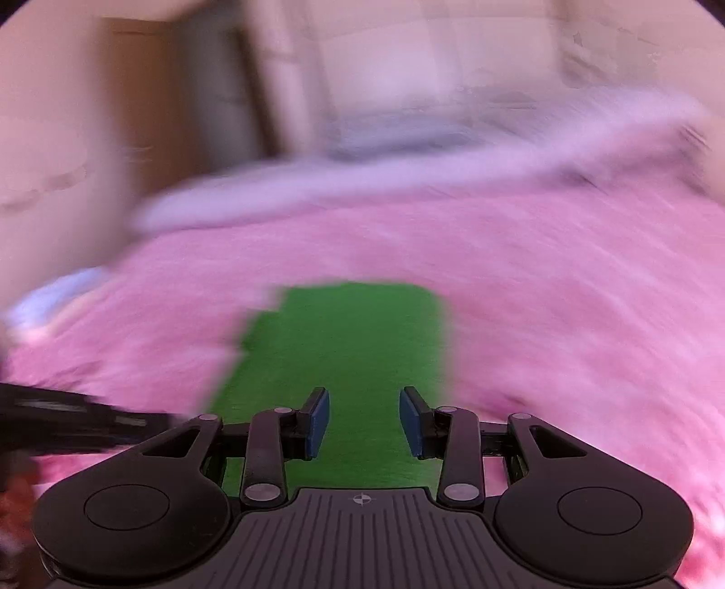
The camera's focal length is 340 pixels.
which farther the spot at x=232, y=126 or the spot at x=116, y=326 = spot at x=232, y=126
depth at the spot at x=379, y=155 (feet) = 2.6
sensor-to-spot at x=205, y=68 distance (feet) = 5.8
depth of the spot at x=219, y=333 (feet) = 1.4
the spot at x=403, y=38 camera depth (feet) = 4.5
straight-line distance the spot at x=219, y=333 to the spot at x=232, y=126 (feet) = 7.3
